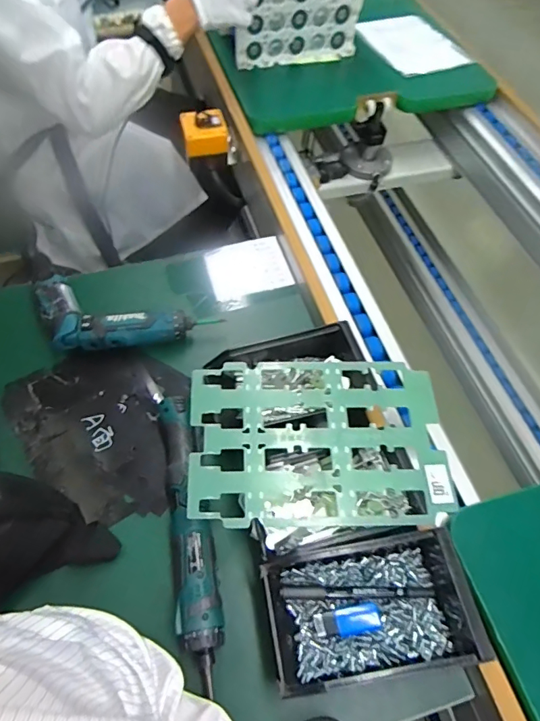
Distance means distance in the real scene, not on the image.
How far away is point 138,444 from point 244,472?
0.154 metres

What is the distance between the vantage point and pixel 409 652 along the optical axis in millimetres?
400

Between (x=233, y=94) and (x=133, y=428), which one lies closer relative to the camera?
(x=133, y=428)

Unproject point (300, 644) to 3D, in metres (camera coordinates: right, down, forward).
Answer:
(0.025, 0.249, 0.399)

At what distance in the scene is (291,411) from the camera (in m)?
0.469

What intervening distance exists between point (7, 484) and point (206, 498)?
214mm

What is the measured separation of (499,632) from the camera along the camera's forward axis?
415 mm

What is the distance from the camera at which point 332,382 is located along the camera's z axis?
1.603 feet

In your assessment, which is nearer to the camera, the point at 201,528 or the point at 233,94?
the point at 201,528

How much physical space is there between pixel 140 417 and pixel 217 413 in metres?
0.129

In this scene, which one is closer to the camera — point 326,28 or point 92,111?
point 92,111

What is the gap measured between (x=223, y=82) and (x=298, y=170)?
255mm

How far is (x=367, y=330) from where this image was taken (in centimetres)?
61.6

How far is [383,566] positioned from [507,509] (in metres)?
0.147

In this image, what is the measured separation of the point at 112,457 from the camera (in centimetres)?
51.7

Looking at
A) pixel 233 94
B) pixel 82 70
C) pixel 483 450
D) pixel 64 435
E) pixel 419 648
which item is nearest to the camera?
pixel 419 648

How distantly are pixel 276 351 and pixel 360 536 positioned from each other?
0.223 meters

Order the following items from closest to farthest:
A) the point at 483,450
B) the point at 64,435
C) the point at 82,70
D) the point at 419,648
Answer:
1. the point at 419,648
2. the point at 64,435
3. the point at 82,70
4. the point at 483,450

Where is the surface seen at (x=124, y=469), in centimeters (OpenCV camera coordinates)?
(-16.5, 12.4, 50.7)

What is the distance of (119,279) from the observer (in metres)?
0.656

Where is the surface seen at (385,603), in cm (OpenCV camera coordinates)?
(10.4, 22.2, 42.2)

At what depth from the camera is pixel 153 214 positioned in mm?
943

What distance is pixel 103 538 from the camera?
45.5 centimetres
